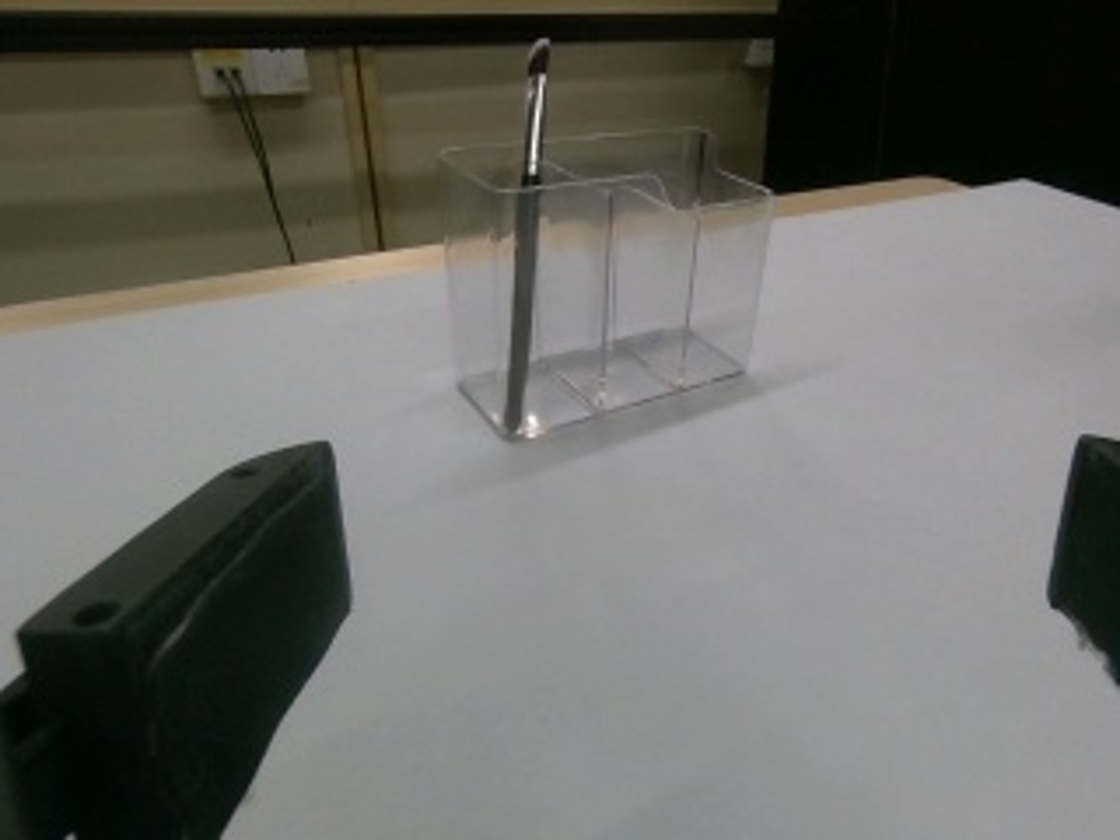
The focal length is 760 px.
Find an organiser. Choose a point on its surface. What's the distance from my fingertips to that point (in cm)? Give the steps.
Where the fingertips would meet: at (693, 463), depth ≈ 11.2 cm
Organiser: at (642, 225), depth ≈ 28.2 cm
Ahead = object depth − fingertip depth = 28.2 − 11.2 = 17.0 cm
Right of the fingertips ≈ -0.3 cm
Down from the fingertips ≈ -7.8 cm
Distance = √(ahead² + right² + down²) = √(17.0² + (-0.3)² + (-7.8)²) = 18.7 cm
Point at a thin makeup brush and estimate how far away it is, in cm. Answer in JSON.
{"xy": [526, 201], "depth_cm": 25.1}
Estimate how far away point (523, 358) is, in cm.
28.3
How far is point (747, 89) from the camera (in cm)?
184.8
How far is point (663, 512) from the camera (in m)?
0.269
